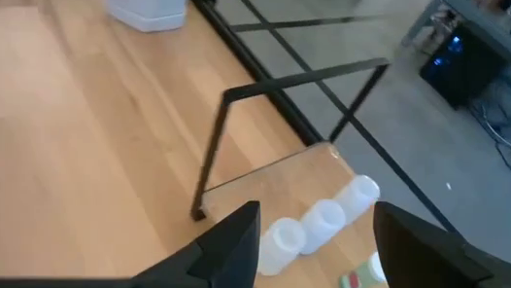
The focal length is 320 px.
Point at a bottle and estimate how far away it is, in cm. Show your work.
Position in the image: (322, 220)
Edges: (305, 214), (329, 238)
Span in the image = sqrt((329 - 305)**2 + (238 - 214)**2) = 34 px
Real span ~ 3.1 cm
Depth = focal length * real span / span in the image = 320 * 3.1 / 34 = 29.2 cm
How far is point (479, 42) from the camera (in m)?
2.354
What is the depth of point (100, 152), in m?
0.352
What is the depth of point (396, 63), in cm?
267.3
